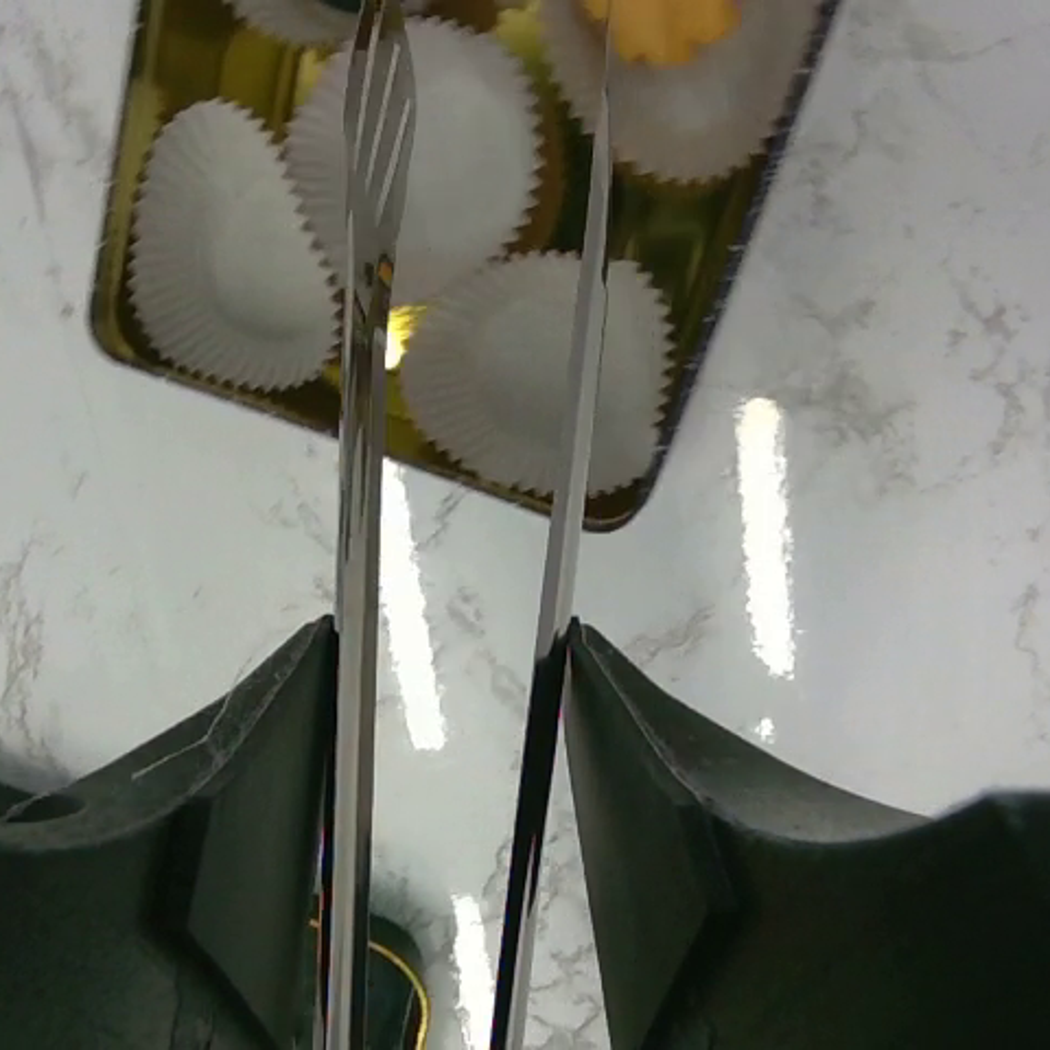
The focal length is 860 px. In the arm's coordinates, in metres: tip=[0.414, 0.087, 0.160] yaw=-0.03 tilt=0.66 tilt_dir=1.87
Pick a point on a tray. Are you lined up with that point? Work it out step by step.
Tray: pixel (191, 53)
Where the gripper would land if lowered straight down: (534, 516)
Gap right in the image ≈ -0.103 m
Gap up in the image ≈ 0.130 m
Image right, in the arm's axes = (cos(yaw), sin(yaw)) = (cos(-0.03), sin(-0.03)) = (1.000, -0.030)
Image up, in the arm's axes = (-sin(yaw), cos(yaw)) = (0.030, 1.000)
Move = gap right × image right + gap up × image up = -0.103 × (1.000, -0.030) + 0.130 × (0.030, 1.000) = (-0.099, 0.133) m
Goal = tip + move = (0.414, 0.087) + (-0.099, 0.133) = (0.315, 0.220) m
Length of the move = √((-0.099)² + 0.133²) = 0.166 m
Lined up (within 0.02 m)? 0.166 ≥ 0.02, so no
